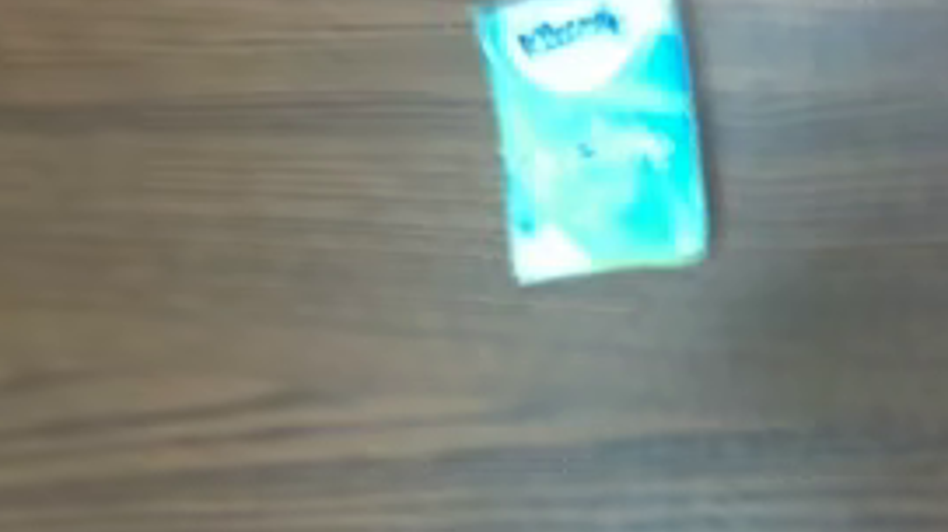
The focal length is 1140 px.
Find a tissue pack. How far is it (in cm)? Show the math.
Pixel: (596, 124)
Edge pixels: (498, 142), (699, 112)
Span in pixels = √((699 − 498)² + (142 − 112)²) = 203 px
Actual span ≈ 5.1 cm
Distance from the camera = focal length × actual span ÷ span in pixels = 1140 × 5.1 ÷ 203 = 28.6 cm
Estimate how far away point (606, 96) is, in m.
0.29
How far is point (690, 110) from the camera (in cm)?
30.8
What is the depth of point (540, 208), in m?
0.30
